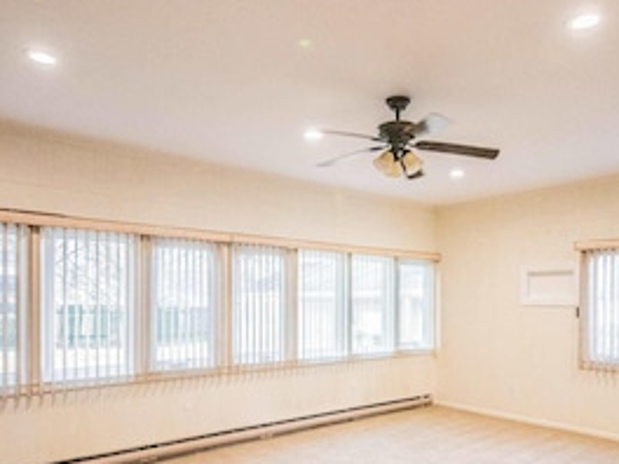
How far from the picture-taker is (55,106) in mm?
4223

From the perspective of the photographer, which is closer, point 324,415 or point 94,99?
point 94,99

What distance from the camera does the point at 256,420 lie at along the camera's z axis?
580cm

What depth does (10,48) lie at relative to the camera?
3.30 m

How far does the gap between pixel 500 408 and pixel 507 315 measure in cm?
112

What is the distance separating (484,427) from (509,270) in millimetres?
1835

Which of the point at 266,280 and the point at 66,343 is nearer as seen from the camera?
the point at 66,343

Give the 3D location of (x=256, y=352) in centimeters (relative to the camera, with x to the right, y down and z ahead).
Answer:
(-49, 124, 588)

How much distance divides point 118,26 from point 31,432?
3.20m

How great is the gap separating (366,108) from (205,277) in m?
2.51

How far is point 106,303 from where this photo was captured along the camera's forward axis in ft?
16.6

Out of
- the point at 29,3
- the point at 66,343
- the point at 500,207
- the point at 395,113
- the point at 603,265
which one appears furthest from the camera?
the point at 500,207

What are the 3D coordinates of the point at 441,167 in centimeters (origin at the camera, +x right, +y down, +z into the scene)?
(129, -59, 549)

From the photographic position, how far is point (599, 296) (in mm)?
5704

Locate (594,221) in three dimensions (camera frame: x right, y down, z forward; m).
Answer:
(2.98, -0.09, 5.80)

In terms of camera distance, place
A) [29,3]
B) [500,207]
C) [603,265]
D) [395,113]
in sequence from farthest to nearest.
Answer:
[500,207] > [603,265] > [395,113] > [29,3]

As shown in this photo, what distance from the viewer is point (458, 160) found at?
17.0ft

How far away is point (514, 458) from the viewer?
4875 millimetres

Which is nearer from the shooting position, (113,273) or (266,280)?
(113,273)

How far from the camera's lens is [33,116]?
175 inches

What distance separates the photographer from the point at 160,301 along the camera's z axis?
5337 millimetres

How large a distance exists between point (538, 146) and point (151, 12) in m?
3.21

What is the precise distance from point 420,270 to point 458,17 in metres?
5.08
